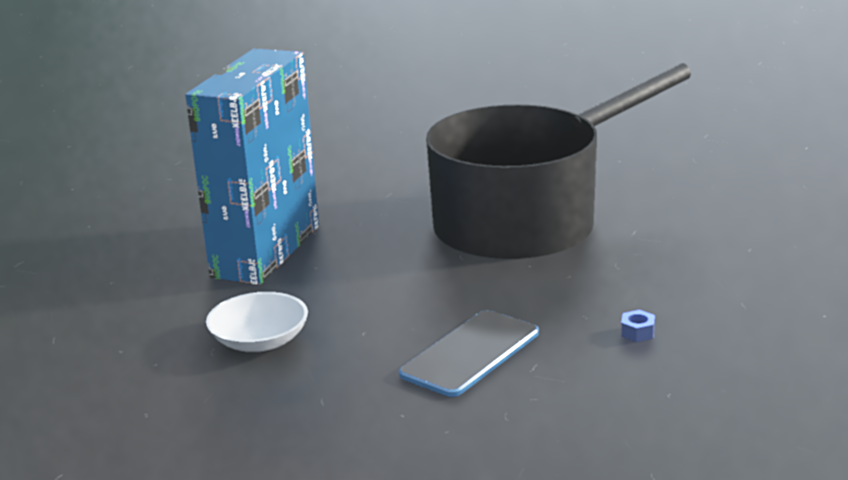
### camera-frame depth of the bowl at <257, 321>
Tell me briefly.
1.41 m.

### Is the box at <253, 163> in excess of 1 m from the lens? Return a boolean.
true

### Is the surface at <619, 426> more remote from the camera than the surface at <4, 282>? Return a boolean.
false

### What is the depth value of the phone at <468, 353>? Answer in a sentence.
I'd say 1.32 m.

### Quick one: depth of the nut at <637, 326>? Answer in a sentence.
It's about 1.34 m away.

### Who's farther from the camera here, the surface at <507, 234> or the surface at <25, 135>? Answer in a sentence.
It would be the surface at <25, 135>.

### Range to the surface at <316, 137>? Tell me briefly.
Estimated at 1.90 m.

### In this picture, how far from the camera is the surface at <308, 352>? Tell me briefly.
Depth: 1.36 m.

